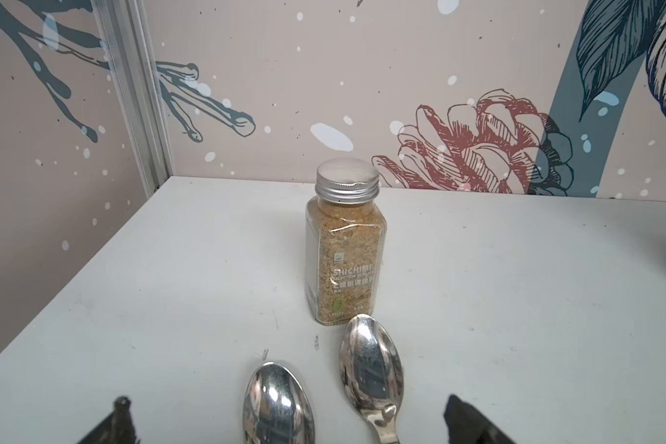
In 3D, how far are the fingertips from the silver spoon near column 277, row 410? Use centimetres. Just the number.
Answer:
9.5
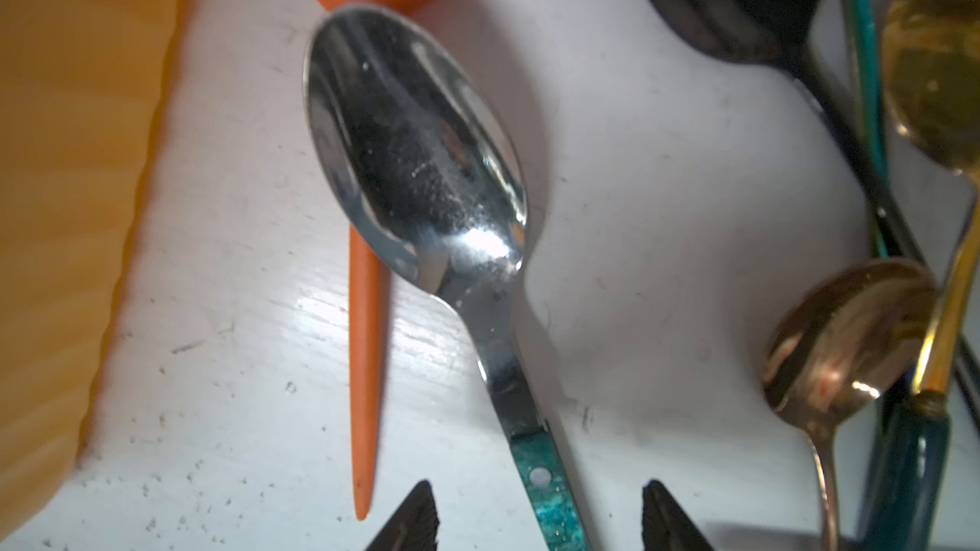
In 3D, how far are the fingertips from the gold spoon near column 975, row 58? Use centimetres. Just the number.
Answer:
12.7
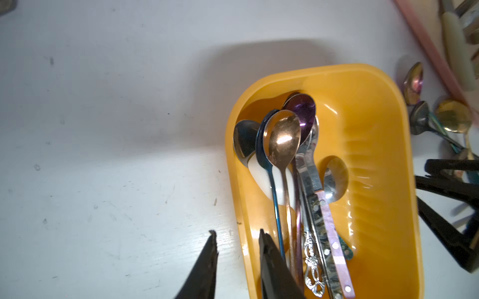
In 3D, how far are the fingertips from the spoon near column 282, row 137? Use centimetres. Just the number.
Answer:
9.7
